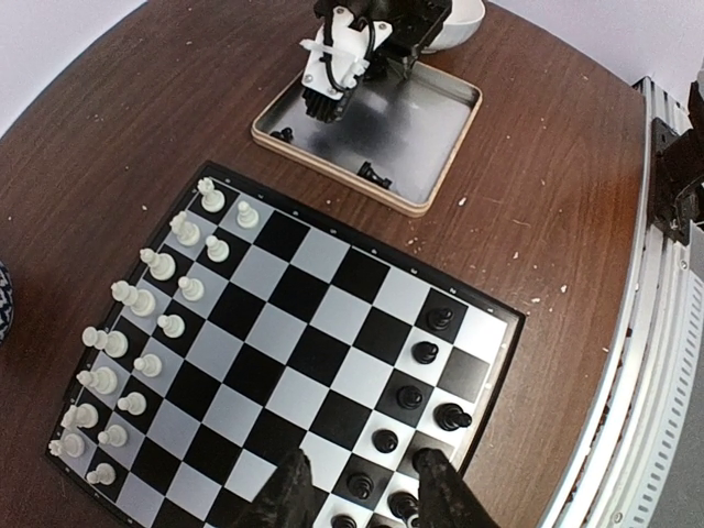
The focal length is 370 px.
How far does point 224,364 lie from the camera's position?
0.756 ft

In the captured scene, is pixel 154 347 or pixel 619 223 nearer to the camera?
pixel 154 347

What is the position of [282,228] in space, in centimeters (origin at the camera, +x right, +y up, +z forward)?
(-5.8, 3.4, 26.4)

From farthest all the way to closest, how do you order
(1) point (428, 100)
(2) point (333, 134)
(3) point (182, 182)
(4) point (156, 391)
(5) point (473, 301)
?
(1) point (428, 100) > (2) point (333, 134) > (3) point (182, 182) > (5) point (473, 301) > (4) point (156, 391)

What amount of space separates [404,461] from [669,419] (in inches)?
10.75

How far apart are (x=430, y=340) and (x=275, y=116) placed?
23.8 cm

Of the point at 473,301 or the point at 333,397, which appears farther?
the point at 473,301

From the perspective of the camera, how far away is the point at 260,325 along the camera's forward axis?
0.241 m

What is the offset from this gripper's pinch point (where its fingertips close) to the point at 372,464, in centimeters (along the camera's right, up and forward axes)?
(0.6, -7.0, 12.6)

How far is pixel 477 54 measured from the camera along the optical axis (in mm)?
374

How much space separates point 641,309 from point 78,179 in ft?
1.849

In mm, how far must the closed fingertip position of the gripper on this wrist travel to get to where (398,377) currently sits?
148

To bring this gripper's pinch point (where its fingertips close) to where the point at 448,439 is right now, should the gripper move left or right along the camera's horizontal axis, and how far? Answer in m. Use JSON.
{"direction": "right", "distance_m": 0.057}

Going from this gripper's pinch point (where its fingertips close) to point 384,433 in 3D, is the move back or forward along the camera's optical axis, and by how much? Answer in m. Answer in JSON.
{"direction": "forward", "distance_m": 0.129}

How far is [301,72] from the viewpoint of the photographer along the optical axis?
1.070ft

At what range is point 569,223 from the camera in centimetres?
31.0

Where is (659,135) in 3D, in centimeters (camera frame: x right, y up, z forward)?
(39.9, 18.6, 36.2)

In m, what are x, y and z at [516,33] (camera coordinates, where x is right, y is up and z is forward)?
(0.211, 0.329, 0.403)

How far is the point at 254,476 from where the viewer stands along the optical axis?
0.688 feet

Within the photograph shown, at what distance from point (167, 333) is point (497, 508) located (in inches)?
10.67

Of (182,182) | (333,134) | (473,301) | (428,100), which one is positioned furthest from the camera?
(428,100)

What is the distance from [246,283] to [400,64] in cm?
21.8

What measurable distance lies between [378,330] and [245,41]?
0.349 metres

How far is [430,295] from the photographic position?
25.8cm

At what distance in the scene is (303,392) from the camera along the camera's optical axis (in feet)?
0.755

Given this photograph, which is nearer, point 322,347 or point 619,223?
point 322,347

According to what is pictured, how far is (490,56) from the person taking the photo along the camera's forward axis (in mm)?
376
